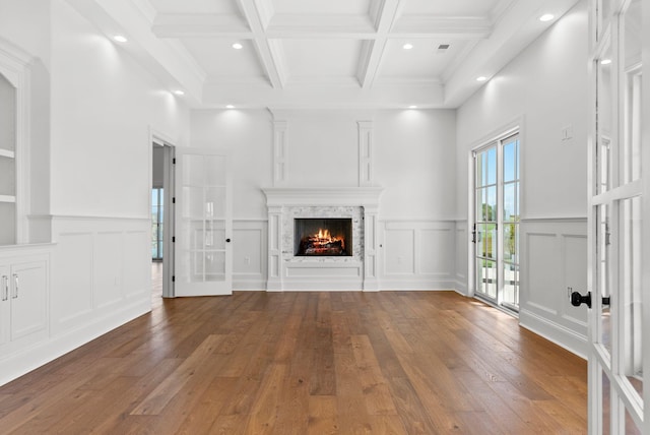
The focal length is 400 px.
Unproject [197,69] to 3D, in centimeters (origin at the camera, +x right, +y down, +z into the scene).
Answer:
(-175, -203, 547)

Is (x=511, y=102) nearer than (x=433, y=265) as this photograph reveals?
Yes

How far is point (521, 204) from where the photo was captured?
4.12 m

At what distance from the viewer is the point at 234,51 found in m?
4.91

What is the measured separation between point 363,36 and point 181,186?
3.20 metres

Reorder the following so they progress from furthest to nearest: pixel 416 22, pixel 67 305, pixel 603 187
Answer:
pixel 416 22, pixel 67 305, pixel 603 187

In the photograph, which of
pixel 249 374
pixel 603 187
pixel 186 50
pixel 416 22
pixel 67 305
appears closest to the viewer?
pixel 603 187

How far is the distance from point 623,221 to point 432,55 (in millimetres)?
4615

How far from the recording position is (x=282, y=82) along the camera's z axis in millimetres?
5699

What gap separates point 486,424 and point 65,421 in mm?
2168

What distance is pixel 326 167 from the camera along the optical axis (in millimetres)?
6266

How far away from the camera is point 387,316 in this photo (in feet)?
14.5

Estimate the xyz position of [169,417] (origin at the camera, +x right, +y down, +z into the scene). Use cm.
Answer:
(-82, 105, 209)

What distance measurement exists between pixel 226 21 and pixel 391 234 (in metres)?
3.75

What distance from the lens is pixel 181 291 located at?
562 centimetres

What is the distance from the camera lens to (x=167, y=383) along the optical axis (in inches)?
99.7

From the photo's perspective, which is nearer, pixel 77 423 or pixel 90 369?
pixel 77 423

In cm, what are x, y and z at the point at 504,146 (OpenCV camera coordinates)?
(217, -86, 482)

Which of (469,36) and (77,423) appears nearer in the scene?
(77,423)

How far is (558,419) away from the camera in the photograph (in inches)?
81.4

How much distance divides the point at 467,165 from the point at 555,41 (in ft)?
7.75

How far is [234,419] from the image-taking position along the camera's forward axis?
2.06 meters

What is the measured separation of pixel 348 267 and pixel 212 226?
7.04 ft
